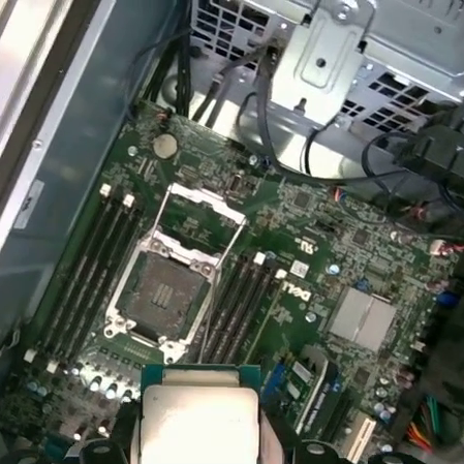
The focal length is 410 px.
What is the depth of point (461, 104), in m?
0.27
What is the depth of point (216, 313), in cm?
34.3
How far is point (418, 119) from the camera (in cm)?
30.7
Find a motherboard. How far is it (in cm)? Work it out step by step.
Location: (202, 258)
Edge pixels: (61, 258), (392, 416)
Apparent size = √((392 - 61)² + (416 - 258)²) = 367 px
Physical size ≈ 30.7 cm
Depth = focal length · physical size / apparent size = 410 · 30.7 / 367 = 34.3 cm
